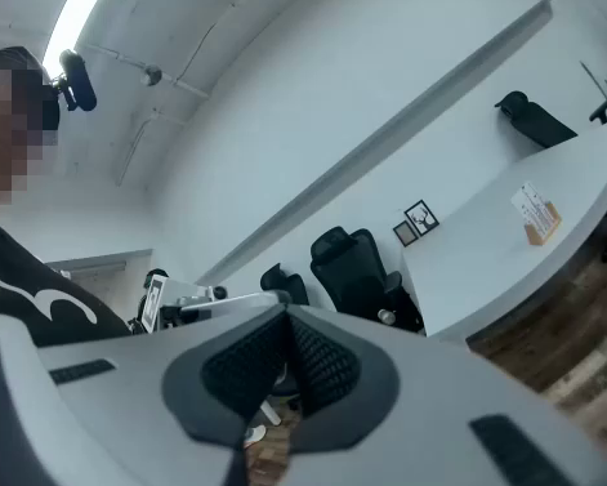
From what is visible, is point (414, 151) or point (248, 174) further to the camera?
point (248, 174)

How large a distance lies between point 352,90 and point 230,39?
49.90 inches

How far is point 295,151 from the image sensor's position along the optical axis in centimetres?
130.7

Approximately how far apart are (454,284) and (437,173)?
0.929m

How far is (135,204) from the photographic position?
2.117 m

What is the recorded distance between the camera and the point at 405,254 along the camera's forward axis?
1063 millimetres

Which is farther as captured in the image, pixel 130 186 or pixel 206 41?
pixel 130 186

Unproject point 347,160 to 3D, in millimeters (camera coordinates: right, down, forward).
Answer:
(307, -561, 1245)

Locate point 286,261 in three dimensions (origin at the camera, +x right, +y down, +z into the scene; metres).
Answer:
(-0.142, 0.155, 1.657)

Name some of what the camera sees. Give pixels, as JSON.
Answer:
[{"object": "holder", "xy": [539, 222]}]

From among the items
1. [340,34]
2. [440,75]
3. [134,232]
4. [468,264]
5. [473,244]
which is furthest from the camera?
[134,232]

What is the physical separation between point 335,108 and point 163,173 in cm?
227.4

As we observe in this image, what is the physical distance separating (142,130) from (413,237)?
2.736m

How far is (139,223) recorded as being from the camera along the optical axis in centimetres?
208.7

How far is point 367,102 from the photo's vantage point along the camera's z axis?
1.027m

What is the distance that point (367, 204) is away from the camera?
1299 mm

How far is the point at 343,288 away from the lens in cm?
132.3

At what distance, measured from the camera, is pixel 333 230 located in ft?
4.211
